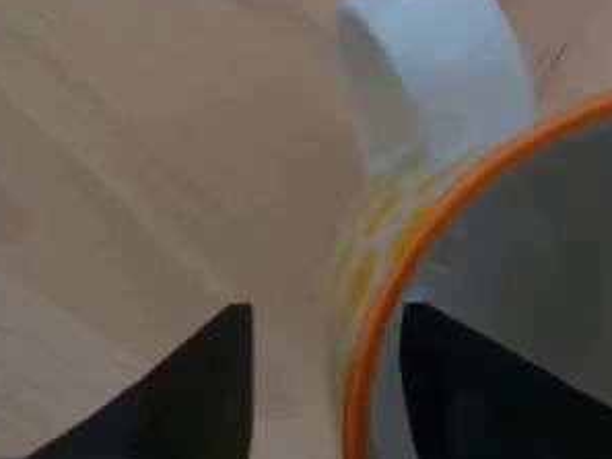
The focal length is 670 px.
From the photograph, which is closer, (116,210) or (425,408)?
(425,408)

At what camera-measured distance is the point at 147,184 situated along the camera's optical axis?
0.18 m

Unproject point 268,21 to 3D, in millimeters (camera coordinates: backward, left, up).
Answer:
(-177, 10, 56)

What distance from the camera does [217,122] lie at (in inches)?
7.03

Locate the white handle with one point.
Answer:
[435,54]

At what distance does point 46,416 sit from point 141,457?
0.459ft

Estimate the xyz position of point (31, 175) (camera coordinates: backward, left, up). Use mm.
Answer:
(-175, 73, 14)

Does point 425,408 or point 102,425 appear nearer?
point 102,425

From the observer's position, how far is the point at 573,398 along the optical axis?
7.4 cm

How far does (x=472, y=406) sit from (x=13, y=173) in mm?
141

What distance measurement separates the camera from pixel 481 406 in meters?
0.08

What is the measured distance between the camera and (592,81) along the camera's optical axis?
0.772ft

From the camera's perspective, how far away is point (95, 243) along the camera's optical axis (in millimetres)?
179

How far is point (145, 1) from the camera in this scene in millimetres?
173

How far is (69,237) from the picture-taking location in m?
0.18

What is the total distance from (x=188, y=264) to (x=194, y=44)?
0.194ft

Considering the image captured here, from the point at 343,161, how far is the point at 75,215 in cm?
7.4
